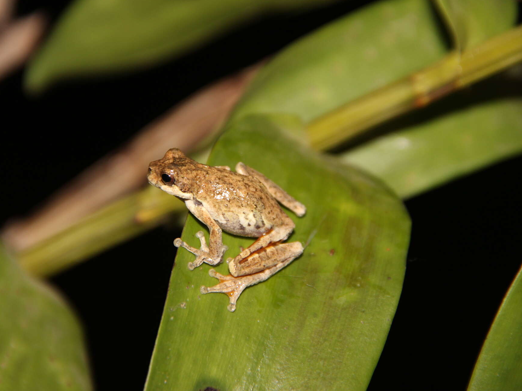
Checking: how far is the frog near column 234, row 217 from my camera right now?
Options: 7.3 cm | 21.6 cm | 10.5 cm | 15.0 cm
10.5 cm
Distance of pixel column 366, row 39 relative to the frog near column 234, row 217?
Options: 5.0 cm | 1.3 cm | 2.5 cm
5.0 cm
What is the depth value of pixel column 500, row 206?
Options: 13.9 cm | 9.2 cm
13.9 cm
From where this photo was taken, how far away is pixel column 426, row 42?
Options: 22.9 cm | 42.8 cm | 6.6 cm | 12.3 cm
12.3 cm
